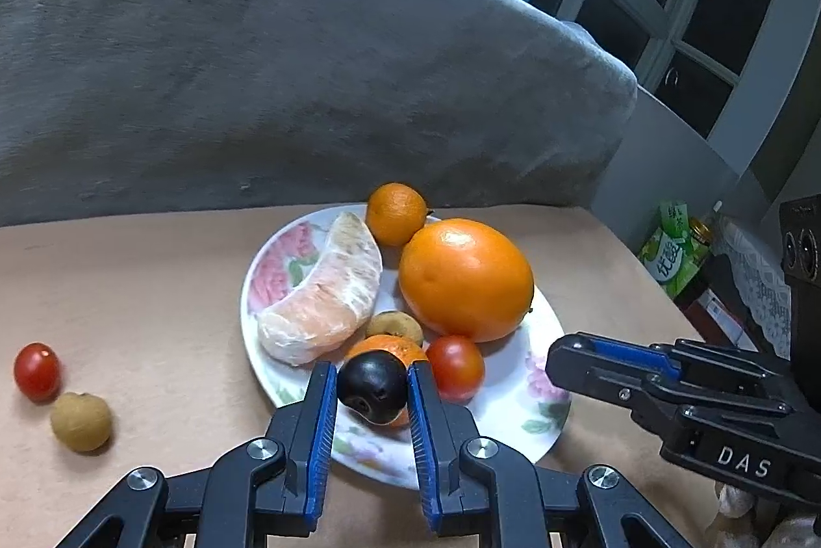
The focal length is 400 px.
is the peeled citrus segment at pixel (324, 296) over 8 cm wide No
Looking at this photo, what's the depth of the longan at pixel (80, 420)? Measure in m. About 0.115 m.
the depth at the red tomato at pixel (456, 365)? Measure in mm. Close to 182 mm.
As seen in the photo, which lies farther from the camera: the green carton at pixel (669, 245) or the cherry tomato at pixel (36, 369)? The green carton is the farther one.
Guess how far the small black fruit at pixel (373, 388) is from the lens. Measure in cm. Maybe 11.3 cm.
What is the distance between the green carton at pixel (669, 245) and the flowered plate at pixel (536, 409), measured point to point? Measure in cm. That's roughly 60.8 cm.
